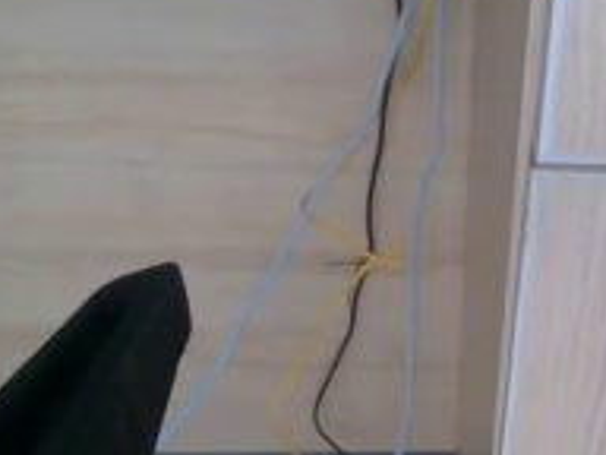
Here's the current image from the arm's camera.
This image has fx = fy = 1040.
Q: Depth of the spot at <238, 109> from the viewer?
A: 95.3 cm.
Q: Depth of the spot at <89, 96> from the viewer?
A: 96.9 cm.
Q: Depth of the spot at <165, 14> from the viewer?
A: 90.9 cm.
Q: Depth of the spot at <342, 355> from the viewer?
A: 112.8 cm.
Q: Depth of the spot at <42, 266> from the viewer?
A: 110.5 cm.
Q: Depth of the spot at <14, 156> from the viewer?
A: 102.3 cm.
